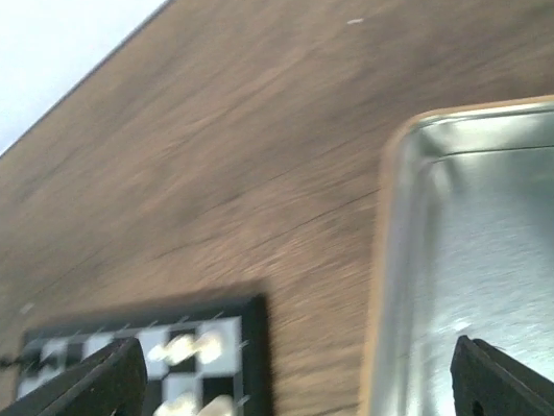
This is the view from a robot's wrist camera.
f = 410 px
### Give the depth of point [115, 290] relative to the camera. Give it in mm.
358mm.

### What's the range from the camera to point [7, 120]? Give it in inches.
The camera is 22.1in from point [7, 120].

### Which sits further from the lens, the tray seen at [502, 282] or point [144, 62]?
I'd go with point [144, 62].

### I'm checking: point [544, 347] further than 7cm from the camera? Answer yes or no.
Yes.

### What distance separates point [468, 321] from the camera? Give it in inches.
Point [468, 321] sits about 7.7in away.

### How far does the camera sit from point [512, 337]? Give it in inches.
7.2in from the camera.

